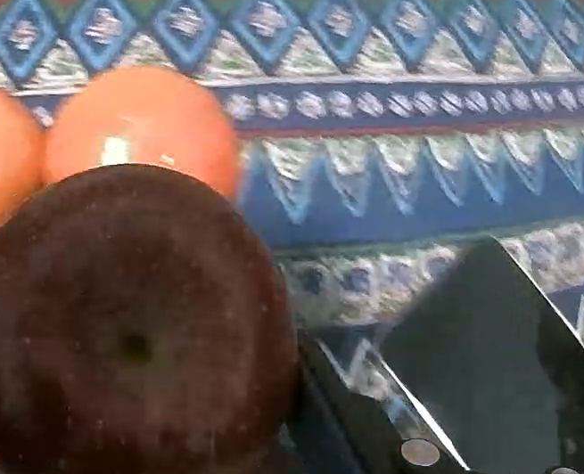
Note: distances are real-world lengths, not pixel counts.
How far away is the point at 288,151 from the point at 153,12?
86 millimetres

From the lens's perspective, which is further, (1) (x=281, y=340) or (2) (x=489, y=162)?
(2) (x=489, y=162)

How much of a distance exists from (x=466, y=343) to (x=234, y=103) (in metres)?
0.135

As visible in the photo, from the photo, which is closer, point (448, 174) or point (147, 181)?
point (147, 181)

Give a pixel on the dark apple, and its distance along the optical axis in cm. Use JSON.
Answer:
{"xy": [124, 348], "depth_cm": 8.6}

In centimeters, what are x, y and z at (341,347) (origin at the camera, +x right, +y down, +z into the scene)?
(2.0, 4.1, 20.4)

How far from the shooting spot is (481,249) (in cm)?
22.1

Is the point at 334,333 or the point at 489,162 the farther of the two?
the point at 489,162

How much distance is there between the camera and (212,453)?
0.295ft

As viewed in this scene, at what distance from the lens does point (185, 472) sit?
8.8 centimetres

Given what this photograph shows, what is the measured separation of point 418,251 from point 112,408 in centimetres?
16.3

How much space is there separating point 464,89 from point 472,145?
0.029 metres

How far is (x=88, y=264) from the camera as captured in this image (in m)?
0.087

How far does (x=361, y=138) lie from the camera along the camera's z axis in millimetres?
236

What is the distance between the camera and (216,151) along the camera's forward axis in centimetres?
17.1

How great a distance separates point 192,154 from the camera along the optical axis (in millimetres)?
166

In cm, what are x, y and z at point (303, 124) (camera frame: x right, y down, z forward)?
(0.6, -4.7, 23.1)

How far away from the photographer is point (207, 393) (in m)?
0.089
